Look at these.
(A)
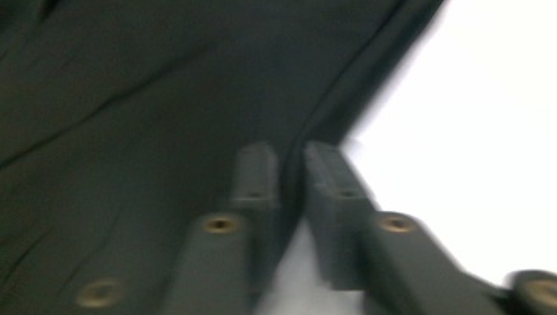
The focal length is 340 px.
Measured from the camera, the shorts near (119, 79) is 0.164 metres away.
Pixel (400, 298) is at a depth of 0.055 metres.
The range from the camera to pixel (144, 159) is 0.138 metres.
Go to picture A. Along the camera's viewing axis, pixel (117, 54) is 0.172 metres out.
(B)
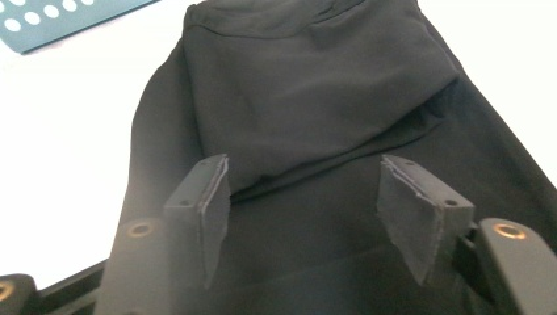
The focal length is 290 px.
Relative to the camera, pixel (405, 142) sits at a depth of 0.155 metres.
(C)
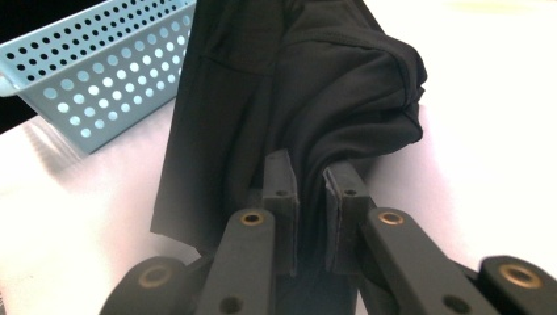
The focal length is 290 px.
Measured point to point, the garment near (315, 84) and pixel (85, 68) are 0.240 metres apart.
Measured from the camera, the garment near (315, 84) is 0.120 metres away.
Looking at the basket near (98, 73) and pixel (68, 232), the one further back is the basket near (98, 73).
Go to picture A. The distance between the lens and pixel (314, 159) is 0.093 metres.
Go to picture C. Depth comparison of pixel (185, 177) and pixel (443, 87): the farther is pixel (443, 87).
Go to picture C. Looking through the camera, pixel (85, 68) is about 0.257 metres away.
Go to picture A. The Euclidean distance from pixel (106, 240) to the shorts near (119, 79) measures 0.084 metres.
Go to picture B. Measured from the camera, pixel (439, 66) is 0.179 metres away.
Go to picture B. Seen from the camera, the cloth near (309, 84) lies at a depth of 0.196 metres.
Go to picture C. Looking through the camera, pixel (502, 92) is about 0.235 metres away.
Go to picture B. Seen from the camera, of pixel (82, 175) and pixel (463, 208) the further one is pixel (82, 175).
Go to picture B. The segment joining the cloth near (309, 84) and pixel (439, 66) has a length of 0.083 metres.
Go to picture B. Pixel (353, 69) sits 0.199 metres from the camera.
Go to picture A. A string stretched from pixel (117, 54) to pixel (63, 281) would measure 0.114 metres.
